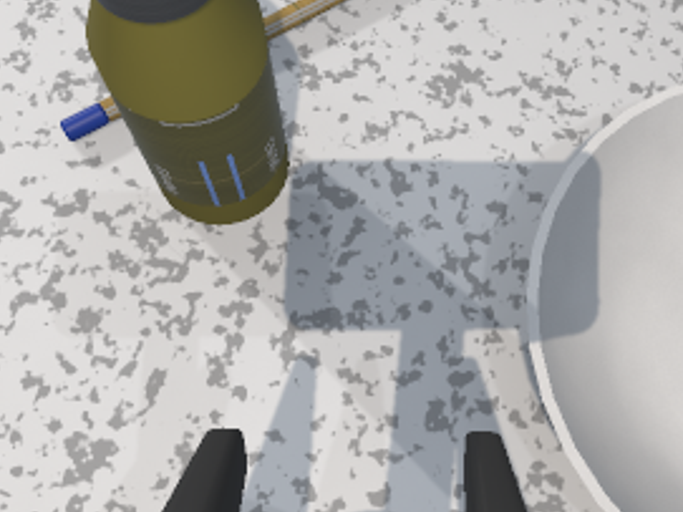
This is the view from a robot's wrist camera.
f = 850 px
**Question:** What's the as-the-crow-flies distance from the surface at (18, 192) to the bottle @ (182, 49) (mm)?
**Answer:** 113

**Question:** How far away does the pen @ (275, 26) sit from the point where this was shot (mm)?
**Answer:** 299

**Question:** Pick the farther one: the surface at (165, 447) or the bottle @ (182, 49).
**Answer:** surface at (165, 447)

